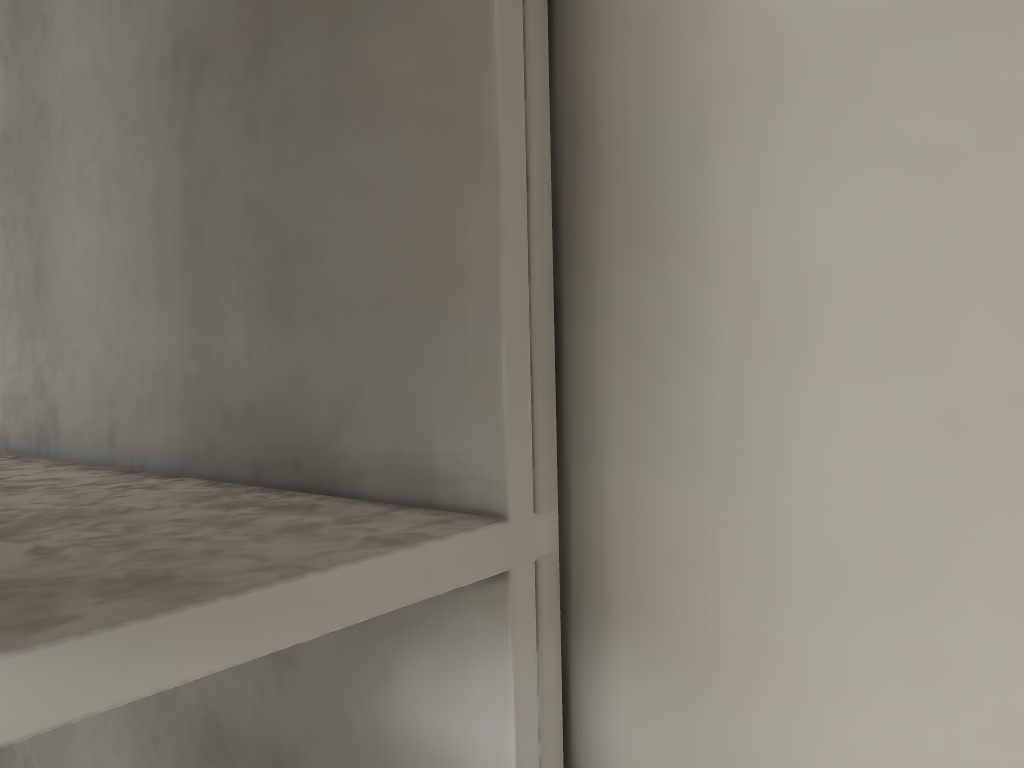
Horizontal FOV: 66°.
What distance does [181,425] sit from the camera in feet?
2.57

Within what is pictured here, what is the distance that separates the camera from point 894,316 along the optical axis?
454 millimetres

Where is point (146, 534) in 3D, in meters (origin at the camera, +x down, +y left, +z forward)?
(0.097, 0.235, 0.508)

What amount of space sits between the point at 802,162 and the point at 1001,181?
108 mm

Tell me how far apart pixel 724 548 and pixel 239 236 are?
493 mm

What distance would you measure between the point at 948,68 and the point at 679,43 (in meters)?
0.17

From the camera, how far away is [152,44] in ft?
2.61

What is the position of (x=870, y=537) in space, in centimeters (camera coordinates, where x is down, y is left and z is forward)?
(9.0, -21.1, 46.6)

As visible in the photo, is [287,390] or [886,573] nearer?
[886,573]

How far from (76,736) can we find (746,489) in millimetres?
884

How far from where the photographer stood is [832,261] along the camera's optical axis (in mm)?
474

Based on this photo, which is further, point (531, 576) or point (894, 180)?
point (531, 576)

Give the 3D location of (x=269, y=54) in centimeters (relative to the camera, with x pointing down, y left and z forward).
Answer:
(-28.2, 20.8, 67.7)

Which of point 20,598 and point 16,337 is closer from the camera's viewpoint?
point 20,598

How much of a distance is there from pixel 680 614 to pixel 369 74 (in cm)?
45.7

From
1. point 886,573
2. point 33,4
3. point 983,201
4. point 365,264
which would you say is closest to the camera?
point 983,201

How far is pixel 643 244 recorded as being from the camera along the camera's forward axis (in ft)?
1.81

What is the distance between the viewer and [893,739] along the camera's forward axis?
0.46 meters

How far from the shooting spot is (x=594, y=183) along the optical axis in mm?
575

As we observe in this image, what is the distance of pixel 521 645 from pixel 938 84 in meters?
0.43

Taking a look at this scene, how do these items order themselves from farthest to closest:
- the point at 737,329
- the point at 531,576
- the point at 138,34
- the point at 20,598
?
the point at 138,34 → the point at 531,576 → the point at 737,329 → the point at 20,598

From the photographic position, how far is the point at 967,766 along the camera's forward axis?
0.44 m

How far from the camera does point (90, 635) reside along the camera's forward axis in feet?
1.04
